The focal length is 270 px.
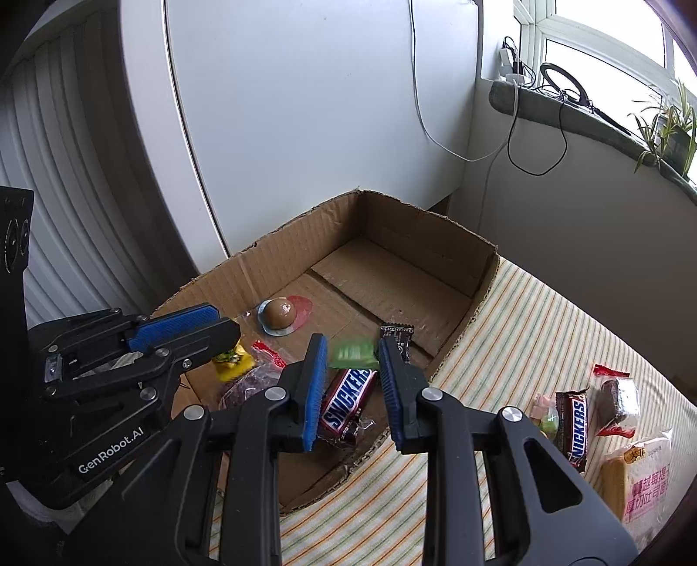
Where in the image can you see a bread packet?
[640,478]

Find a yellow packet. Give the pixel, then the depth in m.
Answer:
(232, 364), 0.147 m

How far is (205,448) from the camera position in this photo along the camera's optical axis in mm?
55

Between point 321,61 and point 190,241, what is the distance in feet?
0.778

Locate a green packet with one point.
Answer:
(353, 354)

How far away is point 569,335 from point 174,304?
1.184ft

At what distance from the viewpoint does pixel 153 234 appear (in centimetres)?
30.0

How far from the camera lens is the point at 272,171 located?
0.880ft

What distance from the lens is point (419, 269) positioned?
26.7 centimetres

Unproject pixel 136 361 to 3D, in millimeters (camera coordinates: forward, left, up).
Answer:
(78, 85, -34)

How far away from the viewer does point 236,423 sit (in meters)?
0.064

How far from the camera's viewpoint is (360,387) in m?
0.165

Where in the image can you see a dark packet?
(399,338)

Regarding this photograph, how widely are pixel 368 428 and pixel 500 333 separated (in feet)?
0.477

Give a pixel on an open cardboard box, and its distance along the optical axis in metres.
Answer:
(304, 235), 0.252 metres

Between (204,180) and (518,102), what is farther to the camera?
(518,102)

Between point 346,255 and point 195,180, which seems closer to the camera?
point 195,180

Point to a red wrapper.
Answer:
[616,405]

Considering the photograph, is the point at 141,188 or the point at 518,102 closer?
the point at 141,188

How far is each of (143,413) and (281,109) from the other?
0.906ft

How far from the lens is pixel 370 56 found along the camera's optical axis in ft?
0.855

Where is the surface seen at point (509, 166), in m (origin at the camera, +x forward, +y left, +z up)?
(0.512, -0.374, 0.255)

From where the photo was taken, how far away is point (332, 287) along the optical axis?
255 millimetres
